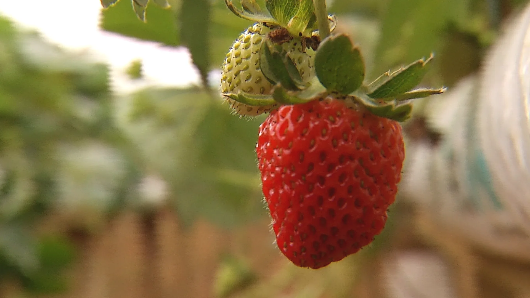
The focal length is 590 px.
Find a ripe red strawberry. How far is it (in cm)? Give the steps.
Pixel: (328, 178)
Endpoints: (317, 267), (338, 100)
Size in the image = √((338 − 317)² + (267 − 100)²) = 168 px
Actual size ≈ 3.2 cm
Depth = focal length × actual size / size in the image = 590 × 3.2 / 168 = 11.2 cm
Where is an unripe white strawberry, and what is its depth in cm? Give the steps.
Pixel: (251, 69)
Endpoints: (222, 92), (304, 37)
Size in the image = √((304 − 222)² + (92 − 37)²) = 99 px
Actual size ≈ 2.0 cm
Depth = focal length × actual size / size in the image = 590 × 2.0 / 99 = 11.9 cm
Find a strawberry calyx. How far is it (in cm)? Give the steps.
Pixel: (341, 80)
Endpoints: (227, 95), (444, 88)
Size in the image = √((444 − 227)² + (95 − 88)²) = 217 px
Actual size ≈ 4.0 cm
Depth = focal length × actual size / size in the image = 590 × 4.0 / 217 = 10.9 cm
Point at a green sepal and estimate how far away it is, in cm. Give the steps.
Pixel: (399, 80)
Endpoints: (368, 95), (432, 56)
Size in the image = √((432 − 368)² + (95 − 56)²) = 75 px
Actual size ≈ 1.4 cm
Depth = focal length × actual size / size in the image = 590 × 1.4 / 75 = 11.0 cm
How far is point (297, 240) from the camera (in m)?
0.113
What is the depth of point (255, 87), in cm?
12.0
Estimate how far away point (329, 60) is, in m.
0.105
